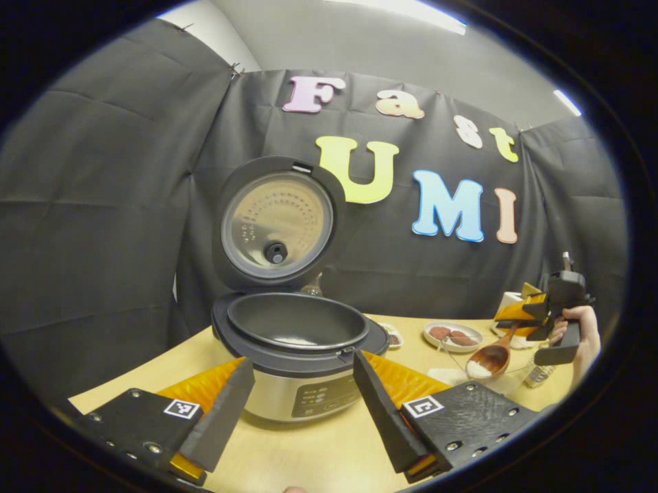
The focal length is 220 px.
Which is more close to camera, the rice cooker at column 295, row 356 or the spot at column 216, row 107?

The closer one is the rice cooker at column 295, row 356.

